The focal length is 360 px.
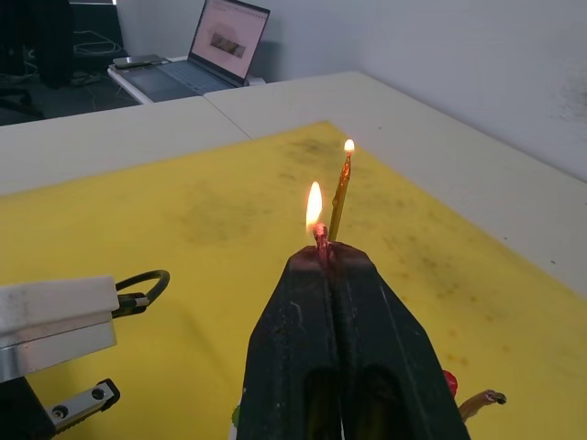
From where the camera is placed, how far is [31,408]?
14.0cm

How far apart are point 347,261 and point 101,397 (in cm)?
16.6

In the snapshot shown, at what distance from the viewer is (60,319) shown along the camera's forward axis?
0.397ft

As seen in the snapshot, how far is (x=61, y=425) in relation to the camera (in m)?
0.150

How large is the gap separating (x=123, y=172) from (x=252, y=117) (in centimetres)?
23.0

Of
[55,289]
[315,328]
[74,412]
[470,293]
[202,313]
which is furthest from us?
[470,293]

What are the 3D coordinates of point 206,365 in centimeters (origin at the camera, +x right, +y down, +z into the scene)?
(-5.8, 10.0, 23.7)

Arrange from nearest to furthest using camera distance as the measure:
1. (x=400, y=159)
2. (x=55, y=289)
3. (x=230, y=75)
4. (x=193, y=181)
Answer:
(x=55, y=289), (x=193, y=181), (x=400, y=159), (x=230, y=75)

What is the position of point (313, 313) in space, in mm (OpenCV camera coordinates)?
(4, 18, 66)

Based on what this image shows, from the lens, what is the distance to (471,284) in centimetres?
31.8

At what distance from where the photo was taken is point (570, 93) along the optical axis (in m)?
0.495

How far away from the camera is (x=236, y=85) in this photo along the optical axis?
94.1 centimetres

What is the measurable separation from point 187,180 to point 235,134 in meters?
0.143

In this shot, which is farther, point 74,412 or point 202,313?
point 202,313

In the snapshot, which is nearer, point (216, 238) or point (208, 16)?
point (216, 238)

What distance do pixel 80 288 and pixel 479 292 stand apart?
0.307m

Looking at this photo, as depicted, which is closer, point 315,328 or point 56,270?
point 315,328

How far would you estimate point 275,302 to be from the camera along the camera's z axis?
71mm

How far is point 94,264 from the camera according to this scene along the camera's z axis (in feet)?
0.956

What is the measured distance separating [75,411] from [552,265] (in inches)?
16.66

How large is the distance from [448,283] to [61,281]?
29.5cm

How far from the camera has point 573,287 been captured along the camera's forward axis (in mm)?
340

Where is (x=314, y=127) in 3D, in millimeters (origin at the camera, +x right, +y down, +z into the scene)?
(31, -130, 521)
